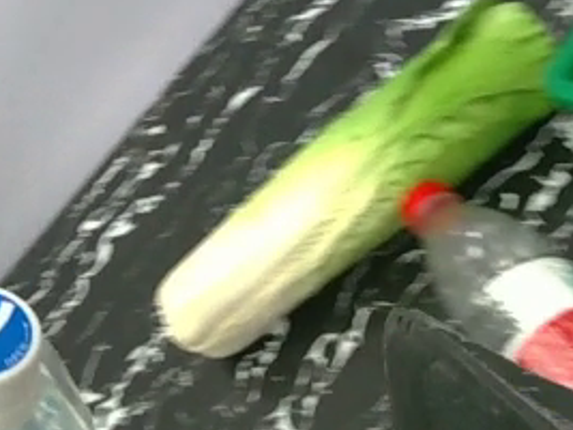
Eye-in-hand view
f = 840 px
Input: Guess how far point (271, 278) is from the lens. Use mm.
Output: 534
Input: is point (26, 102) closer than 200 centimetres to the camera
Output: Yes
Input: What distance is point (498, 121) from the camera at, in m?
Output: 0.522
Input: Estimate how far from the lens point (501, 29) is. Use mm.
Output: 521
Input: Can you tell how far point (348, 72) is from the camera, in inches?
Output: 27.0
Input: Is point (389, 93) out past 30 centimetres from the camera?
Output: Yes
